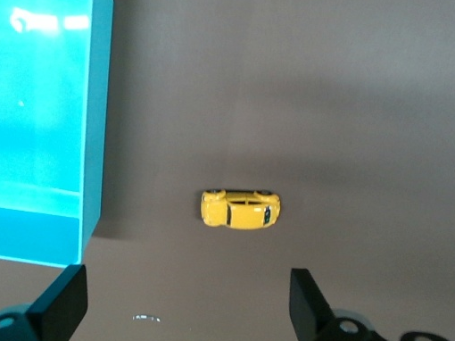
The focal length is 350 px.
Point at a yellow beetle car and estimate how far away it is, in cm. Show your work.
Location: (238, 210)
Opposite edges: (200, 208), (279, 211)
Span in the image = sqrt((279 - 200)^2 + (211 - 208)^2) = 79 px
Real span ≈ 10.4 cm
Distance = focal length * real span / span in the image = 350 * 10.4 / 79 = 46.1 cm
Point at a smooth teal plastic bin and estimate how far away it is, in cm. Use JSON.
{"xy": [16, 20], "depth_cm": 41.2}
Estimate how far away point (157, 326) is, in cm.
54.1
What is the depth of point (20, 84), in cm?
43.4
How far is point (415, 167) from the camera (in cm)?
46.1
